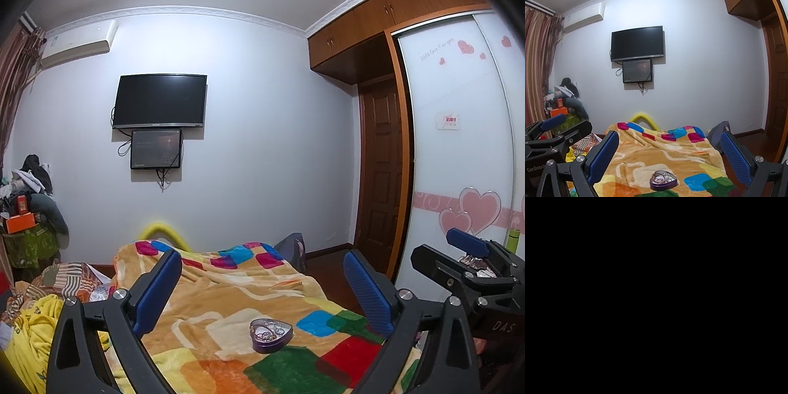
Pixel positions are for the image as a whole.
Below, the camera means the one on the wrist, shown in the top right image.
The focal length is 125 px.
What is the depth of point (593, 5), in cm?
132.3
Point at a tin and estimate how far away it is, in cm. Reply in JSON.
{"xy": [663, 179], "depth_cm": 40.6}
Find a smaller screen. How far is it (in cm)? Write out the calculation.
Pixel: (637, 73)
Edge pixels: (636, 60), (638, 83)
Apparent size = √((638 − 636)² + (83 − 60)²) = 23 px
Actual size ≈ 30.2 cm
Distance = focal length × actual size ÷ apparent size = 125 × 30.2 ÷ 23 = 164.1 cm
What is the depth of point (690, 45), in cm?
158.6
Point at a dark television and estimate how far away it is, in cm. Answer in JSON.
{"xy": [637, 43], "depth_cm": 150.2}
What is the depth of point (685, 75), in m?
1.639
